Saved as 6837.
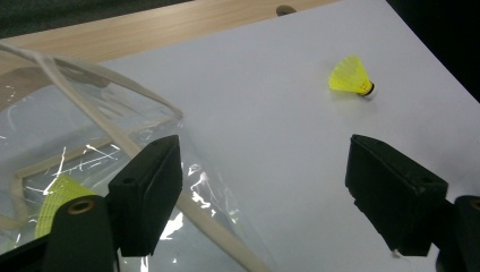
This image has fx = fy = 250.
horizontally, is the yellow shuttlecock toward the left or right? Right.
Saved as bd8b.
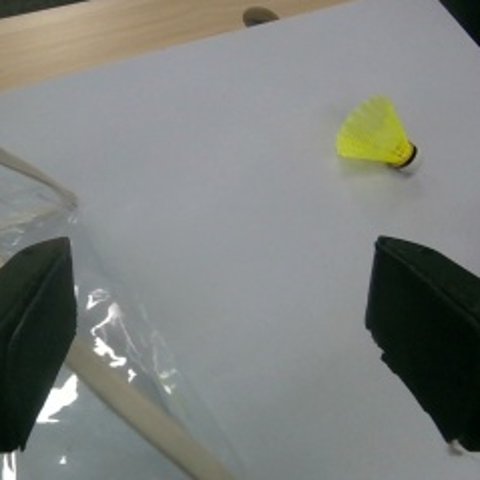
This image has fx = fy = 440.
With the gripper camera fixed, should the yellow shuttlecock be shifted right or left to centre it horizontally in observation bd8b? Left.
